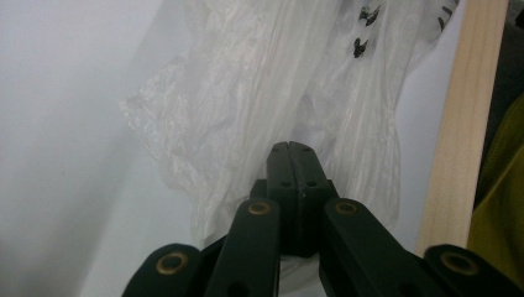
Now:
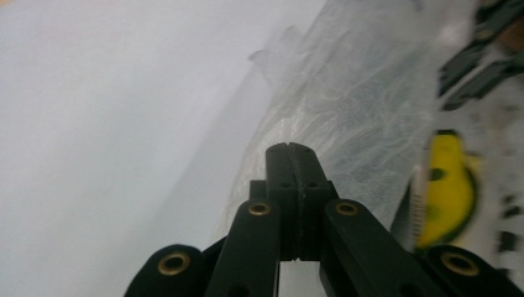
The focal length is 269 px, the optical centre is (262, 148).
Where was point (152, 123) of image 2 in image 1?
out of view
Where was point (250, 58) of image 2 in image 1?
out of view
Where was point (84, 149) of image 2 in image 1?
out of view
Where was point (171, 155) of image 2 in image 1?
out of view
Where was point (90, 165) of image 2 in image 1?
out of view
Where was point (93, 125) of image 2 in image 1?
out of view
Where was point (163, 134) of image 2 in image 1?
out of view
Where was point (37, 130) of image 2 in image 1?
out of view
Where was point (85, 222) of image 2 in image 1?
out of view
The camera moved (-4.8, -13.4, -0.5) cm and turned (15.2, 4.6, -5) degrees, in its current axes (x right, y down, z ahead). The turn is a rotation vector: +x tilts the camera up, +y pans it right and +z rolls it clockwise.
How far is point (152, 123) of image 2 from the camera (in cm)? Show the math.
Match in image 1: out of view, so can't triangulate
Depth by eye ~ 22.2 cm
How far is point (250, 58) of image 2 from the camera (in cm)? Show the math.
Match in image 1: out of view, so can't triangulate
Depth by eye ~ 27.3 cm
